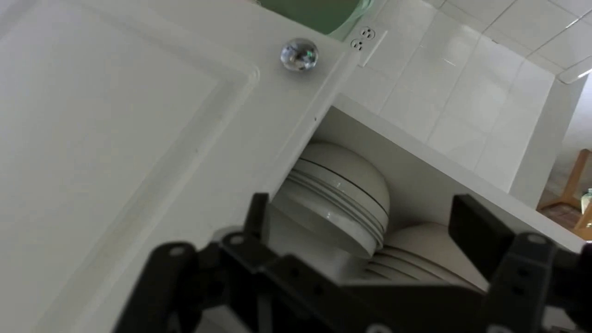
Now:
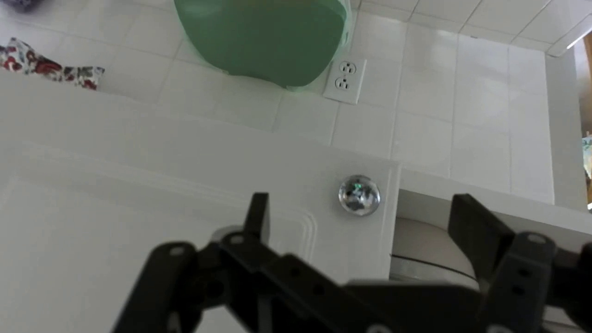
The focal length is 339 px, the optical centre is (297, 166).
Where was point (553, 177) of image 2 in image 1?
[512, 184]
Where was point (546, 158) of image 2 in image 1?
[514, 167]
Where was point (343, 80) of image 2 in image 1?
[359, 43]
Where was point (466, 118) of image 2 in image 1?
[456, 110]
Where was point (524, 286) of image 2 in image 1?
on the gripper
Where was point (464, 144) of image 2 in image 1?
[444, 131]
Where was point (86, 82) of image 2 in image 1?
out of view
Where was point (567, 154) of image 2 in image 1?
[534, 169]
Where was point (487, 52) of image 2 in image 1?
[501, 59]
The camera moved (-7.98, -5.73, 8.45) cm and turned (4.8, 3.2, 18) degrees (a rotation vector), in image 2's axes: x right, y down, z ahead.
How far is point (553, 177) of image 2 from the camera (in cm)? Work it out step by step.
In image 1: (512, 184)
Lens distortion: small
With the camera's turn undone = (512, 184) rotated by (-4.8, -3.2, -18) degrees = (486, 149)
Parallax in x = 486 - 553 = -67 px
Pixels from centre = 486 - 297 = 189 px
Depth = (focal length * move right - pixels from centre * move ahead) / parallax = (339 * (-7.98) - 189 * 8.45) / (-67) = (-2705.22 - 1597.05) / (-67) = -4302.27 / (-67) = 64.2 cm
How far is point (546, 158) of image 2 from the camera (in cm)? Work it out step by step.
In image 1: (514, 167)
Lens distortion: small
With the camera's turn undone = (514, 167) rotated by (-4.8, -3.2, -18) degrees = (482, 133)
Parallax in x = 482 - 546 = -64 px
Pixels from centre = 482 - 297 = 185 px
Depth = (focal length * move right - pixels from centre * move ahead) / parallax = (339 * (-7.98) - 185 * 8.45) / (-64) = (-2705.22 - 1563.25) / (-64) = -4268.47 / (-64) = 66.7 cm
